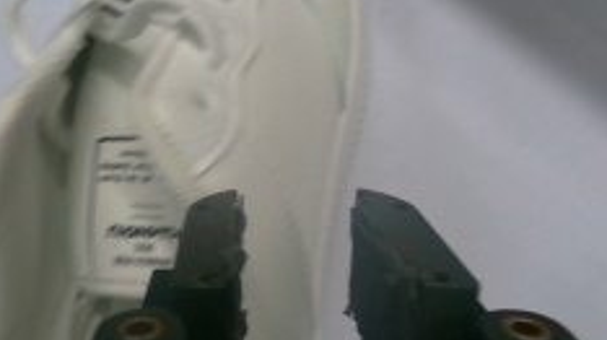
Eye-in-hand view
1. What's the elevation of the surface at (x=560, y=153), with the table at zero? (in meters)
0.000
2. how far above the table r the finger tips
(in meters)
0.098
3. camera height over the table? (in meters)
0.206
